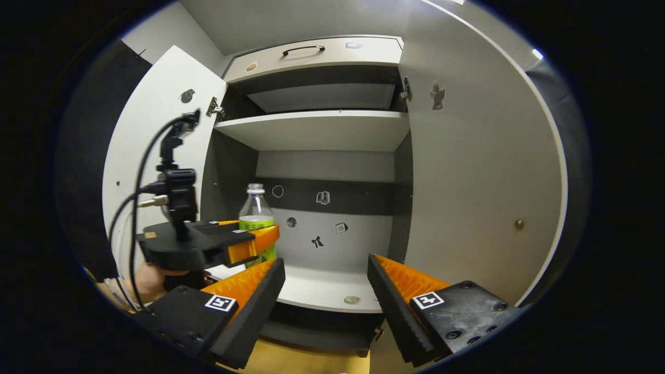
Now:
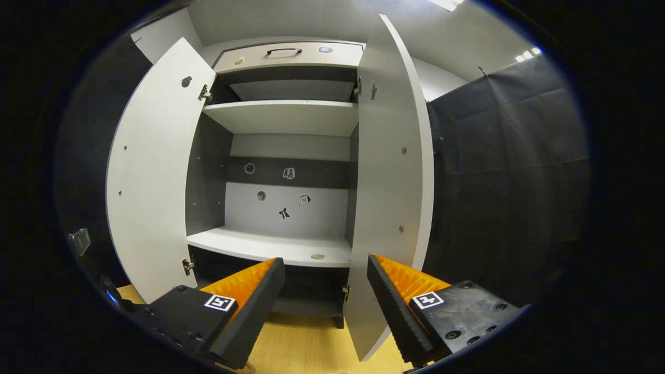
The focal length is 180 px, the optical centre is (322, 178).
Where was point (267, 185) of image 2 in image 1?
[298, 210]
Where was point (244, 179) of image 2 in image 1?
[271, 204]
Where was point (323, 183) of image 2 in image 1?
[363, 209]
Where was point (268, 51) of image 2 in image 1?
[285, 52]
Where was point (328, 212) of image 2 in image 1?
[368, 243]
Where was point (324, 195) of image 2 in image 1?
[365, 222]
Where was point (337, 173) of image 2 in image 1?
[380, 197]
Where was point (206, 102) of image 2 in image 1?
[219, 118]
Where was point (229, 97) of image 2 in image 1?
[249, 110]
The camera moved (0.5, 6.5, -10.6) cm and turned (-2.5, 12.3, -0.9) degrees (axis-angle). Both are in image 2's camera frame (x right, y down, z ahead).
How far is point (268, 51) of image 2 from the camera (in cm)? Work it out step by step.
In image 1: (285, 52)
Lens distortion: too large to triangulate
Estimated depth ~ 43.7 cm
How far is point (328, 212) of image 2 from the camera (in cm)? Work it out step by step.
In image 1: (368, 243)
Lens distortion: too large to triangulate
Estimated depth ~ 65.5 cm
